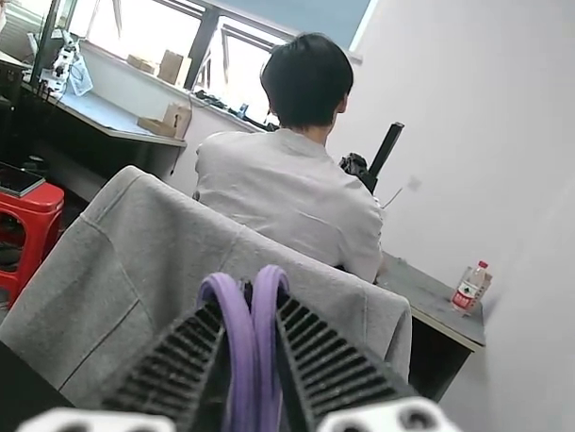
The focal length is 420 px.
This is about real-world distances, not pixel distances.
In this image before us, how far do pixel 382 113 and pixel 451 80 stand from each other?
339mm

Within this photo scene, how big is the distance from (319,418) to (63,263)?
597mm

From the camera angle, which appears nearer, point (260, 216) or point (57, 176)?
point (260, 216)

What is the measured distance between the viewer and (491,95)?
1.880 metres

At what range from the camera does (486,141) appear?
189.0 centimetres

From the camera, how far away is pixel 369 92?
2.123m

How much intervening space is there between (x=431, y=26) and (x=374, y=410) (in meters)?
2.211

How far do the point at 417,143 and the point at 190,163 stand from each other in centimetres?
136.2

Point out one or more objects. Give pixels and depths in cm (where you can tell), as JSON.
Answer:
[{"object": "red stool", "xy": [22, 214], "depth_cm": 151.7}, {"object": "purple strip", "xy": [238, 294]}, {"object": "grey cloth", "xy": [131, 266], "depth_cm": 58.2}]

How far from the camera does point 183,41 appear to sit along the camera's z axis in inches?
103.72

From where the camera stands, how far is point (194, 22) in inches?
101.92

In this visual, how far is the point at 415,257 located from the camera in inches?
79.95

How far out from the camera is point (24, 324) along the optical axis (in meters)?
0.580

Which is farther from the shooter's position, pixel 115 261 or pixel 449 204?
pixel 449 204

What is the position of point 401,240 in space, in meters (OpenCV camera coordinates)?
(0.554, 0.117, 2.056)

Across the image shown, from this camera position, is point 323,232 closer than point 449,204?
Yes

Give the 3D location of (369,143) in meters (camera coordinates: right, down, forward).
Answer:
(0.407, -0.360, 2.114)

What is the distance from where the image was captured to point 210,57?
2598 millimetres
